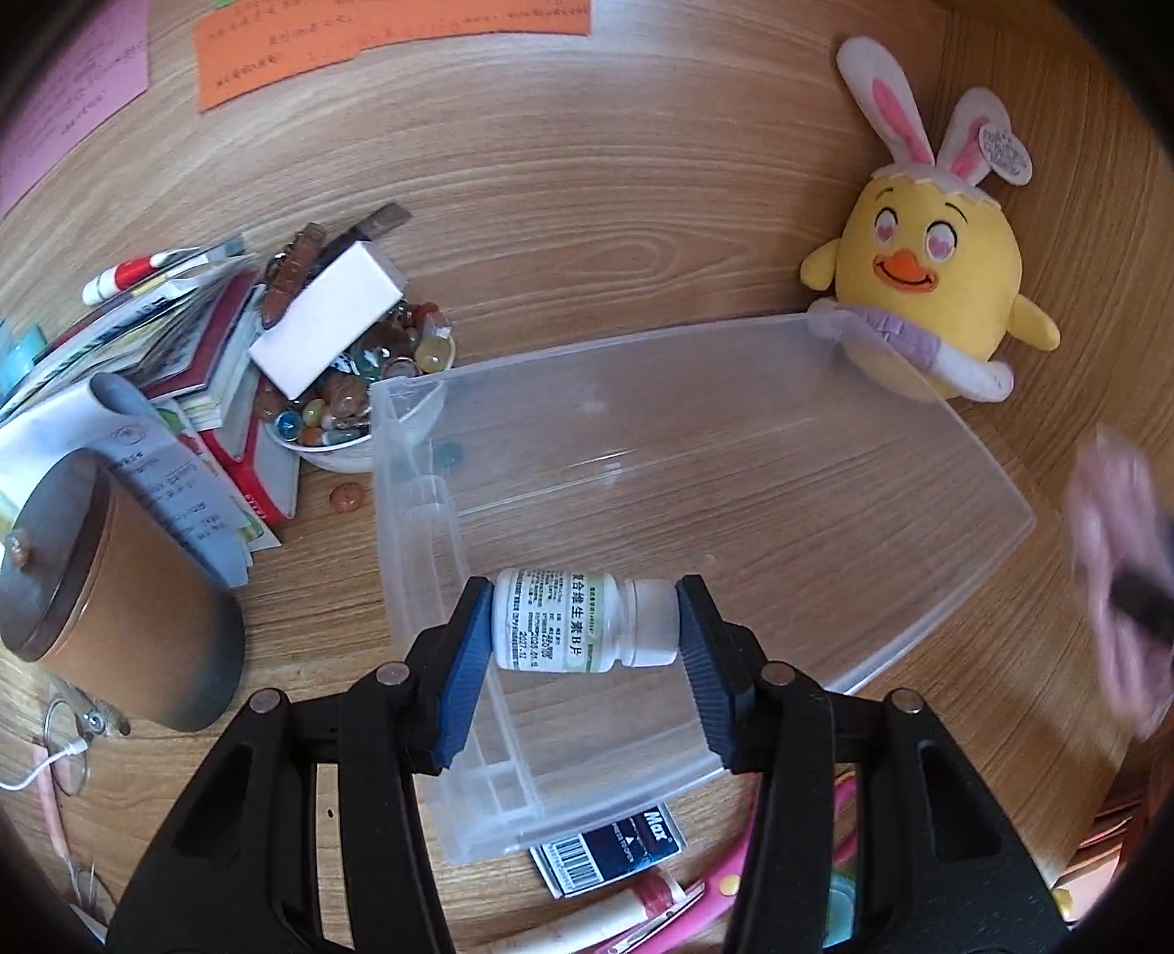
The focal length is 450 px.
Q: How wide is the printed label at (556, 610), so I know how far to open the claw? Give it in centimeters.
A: 2.4 cm
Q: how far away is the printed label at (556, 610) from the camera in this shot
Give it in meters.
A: 0.108 m
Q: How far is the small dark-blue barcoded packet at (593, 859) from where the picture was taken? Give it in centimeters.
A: 11.6 cm
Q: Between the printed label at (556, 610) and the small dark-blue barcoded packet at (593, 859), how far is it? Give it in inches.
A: 4.1 in
